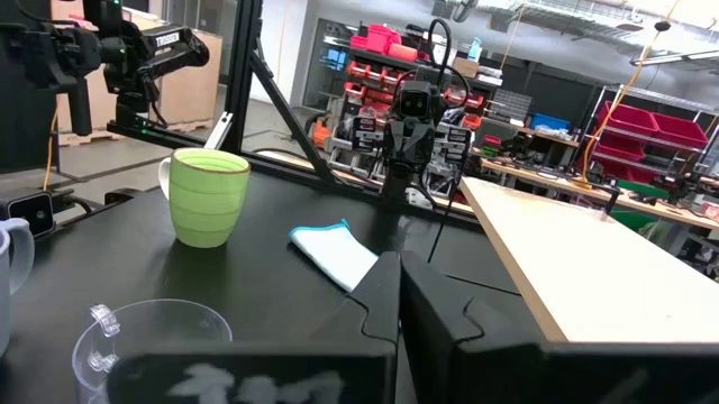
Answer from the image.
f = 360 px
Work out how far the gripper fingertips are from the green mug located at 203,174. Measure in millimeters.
355
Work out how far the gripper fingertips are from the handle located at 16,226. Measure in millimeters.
297
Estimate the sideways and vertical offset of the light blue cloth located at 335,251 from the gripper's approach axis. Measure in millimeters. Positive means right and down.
(-51, 189)
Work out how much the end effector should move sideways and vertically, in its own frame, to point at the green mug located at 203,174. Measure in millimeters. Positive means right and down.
(-191, 60)
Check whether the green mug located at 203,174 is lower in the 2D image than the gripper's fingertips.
no
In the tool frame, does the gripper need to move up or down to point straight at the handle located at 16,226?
down
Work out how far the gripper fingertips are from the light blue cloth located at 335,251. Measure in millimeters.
402
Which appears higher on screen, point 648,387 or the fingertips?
the fingertips
